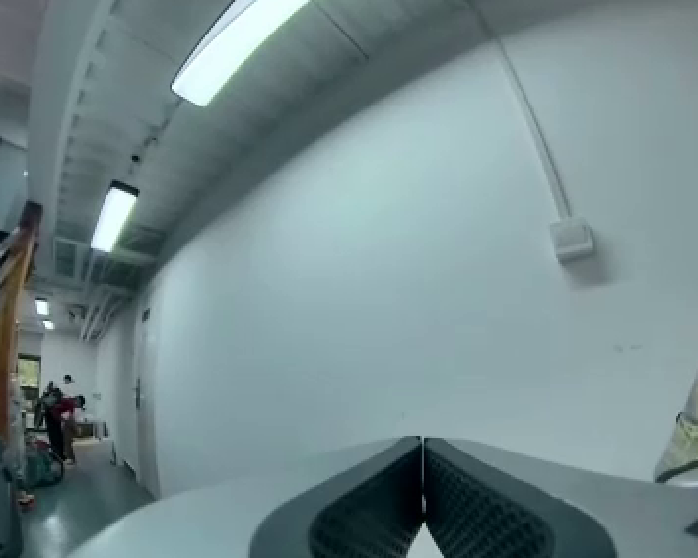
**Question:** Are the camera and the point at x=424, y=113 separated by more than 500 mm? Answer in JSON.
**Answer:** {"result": true}

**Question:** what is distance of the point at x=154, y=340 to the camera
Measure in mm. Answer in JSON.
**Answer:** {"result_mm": 2461}

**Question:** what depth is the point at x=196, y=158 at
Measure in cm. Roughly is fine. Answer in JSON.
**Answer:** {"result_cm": 196}

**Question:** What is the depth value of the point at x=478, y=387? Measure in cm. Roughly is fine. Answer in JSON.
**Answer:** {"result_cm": 64}

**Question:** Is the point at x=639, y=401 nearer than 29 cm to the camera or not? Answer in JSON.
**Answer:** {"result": false}

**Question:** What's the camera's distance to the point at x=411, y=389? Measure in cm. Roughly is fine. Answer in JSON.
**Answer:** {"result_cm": 76}

